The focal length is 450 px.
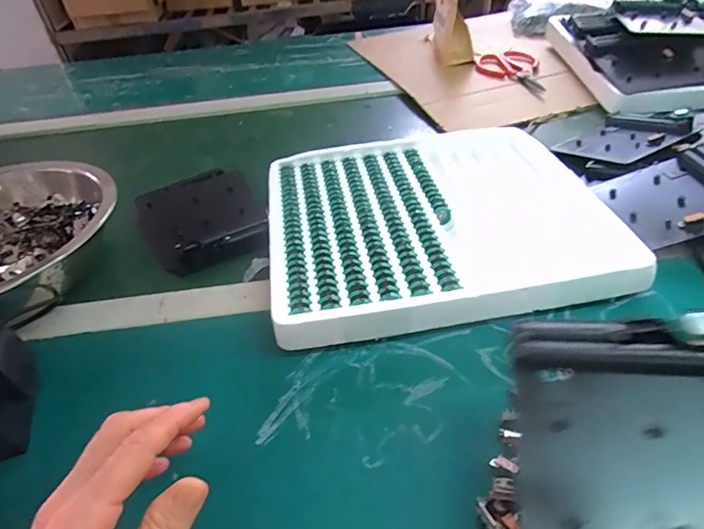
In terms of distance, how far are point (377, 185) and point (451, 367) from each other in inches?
9.23

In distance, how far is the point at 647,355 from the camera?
0.740ft

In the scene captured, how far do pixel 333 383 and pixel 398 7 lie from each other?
1.927 meters

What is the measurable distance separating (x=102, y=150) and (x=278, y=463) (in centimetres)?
65.4

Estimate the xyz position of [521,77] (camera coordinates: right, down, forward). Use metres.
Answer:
(0.272, -0.299, 0.728)

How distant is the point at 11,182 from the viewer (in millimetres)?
526

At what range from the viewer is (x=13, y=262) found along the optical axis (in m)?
0.407

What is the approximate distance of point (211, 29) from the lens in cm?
191.1

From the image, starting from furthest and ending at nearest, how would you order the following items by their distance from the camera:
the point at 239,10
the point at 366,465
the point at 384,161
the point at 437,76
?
the point at 239,10
the point at 437,76
the point at 384,161
the point at 366,465

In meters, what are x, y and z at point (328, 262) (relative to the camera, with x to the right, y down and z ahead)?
(-0.021, -0.002, 0.410)

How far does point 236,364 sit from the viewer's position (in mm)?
369

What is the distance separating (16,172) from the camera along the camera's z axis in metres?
0.532

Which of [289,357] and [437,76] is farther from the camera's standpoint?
[437,76]

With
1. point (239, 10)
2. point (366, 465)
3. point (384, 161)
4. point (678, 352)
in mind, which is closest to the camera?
point (678, 352)

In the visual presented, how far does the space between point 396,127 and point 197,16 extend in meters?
1.607

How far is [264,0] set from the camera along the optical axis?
1.850 m

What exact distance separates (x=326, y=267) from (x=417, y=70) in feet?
1.751

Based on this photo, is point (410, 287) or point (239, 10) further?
point (239, 10)

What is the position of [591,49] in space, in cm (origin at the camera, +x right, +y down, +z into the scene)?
(35.7, -32.1, 67.7)

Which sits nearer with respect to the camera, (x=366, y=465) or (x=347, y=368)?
(x=366, y=465)

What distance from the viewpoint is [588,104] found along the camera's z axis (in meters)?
0.670

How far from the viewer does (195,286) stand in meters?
0.445

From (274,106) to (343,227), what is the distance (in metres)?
0.404
